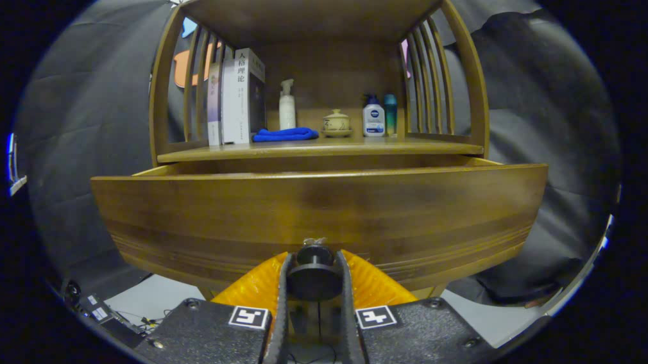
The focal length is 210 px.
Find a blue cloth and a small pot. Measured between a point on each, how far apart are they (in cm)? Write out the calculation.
Blue cloth: pixel (299, 132), depth ≈ 46.0 cm
Small pot: pixel (336, 122), depth ≈ 51.0 cm
Offset across the image ≈ 9.8 cm
Depth offset = 51.0 - 46.0 = 5.0 cm
Distance = sqrt(offset across the image^2 + depth offset^2) = sqrt(9.8^2 + 5.0^2) = 11.0 cm
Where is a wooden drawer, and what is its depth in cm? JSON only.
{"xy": [430, 213], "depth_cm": 13.5}
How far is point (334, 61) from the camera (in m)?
0.537
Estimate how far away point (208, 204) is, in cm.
13.5
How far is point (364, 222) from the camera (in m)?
0.137
